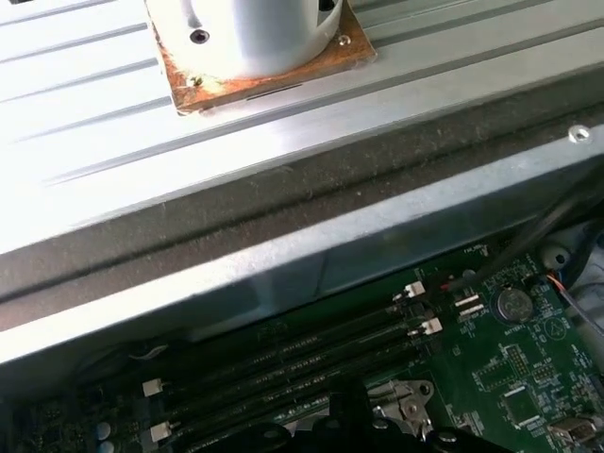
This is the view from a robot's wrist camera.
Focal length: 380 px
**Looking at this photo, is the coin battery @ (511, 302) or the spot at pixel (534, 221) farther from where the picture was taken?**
The coin battery @ (511, 302)

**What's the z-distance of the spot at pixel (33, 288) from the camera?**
Around 6.4 cm

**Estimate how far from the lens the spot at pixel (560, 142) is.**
Around 7.7 cm

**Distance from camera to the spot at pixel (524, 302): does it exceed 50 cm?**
No

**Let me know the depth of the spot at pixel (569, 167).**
Around 7.9 cm

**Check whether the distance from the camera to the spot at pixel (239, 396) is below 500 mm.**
Yes

